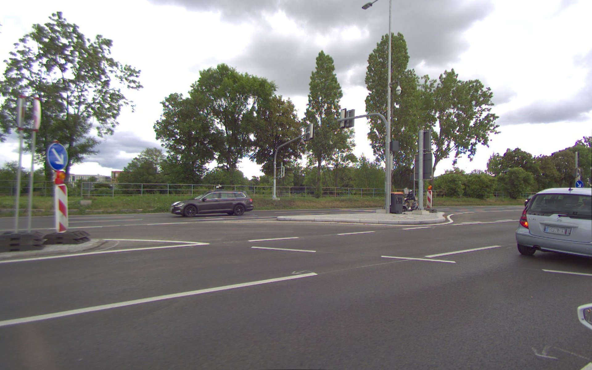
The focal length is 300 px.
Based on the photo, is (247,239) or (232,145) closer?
(247,239)

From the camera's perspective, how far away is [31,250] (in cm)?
616

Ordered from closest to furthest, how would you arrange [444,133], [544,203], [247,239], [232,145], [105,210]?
[544,203] → [247,239] → [105,210] → [232,145] → [444,133]

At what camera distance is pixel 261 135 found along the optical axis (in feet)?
109

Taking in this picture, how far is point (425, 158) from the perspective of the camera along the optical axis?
15802 mm

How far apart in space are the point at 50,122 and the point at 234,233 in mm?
24922

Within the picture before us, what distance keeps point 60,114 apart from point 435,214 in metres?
32.9

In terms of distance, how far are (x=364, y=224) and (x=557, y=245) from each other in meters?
6.59

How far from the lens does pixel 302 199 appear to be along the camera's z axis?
30245 millimetres

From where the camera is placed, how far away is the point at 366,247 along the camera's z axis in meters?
7.66

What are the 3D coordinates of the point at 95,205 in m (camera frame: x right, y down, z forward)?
(-14.02, 1.23, 20.99)

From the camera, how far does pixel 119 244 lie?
731 cm

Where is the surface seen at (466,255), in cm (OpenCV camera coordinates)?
(382, 148, 689)

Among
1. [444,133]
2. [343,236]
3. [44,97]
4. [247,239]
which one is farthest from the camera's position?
[444,133]

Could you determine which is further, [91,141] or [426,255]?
[91,141]

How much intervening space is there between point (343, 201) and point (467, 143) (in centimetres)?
2682

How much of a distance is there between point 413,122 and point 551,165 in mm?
54148

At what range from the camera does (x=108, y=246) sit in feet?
23.4

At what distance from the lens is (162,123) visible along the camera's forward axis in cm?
2933

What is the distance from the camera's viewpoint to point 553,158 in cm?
7174

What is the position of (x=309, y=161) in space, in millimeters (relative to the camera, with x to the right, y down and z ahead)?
(1517, -3444, 42788)

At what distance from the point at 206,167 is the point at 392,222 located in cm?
2462

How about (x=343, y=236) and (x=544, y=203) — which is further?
(x=343, y=236)
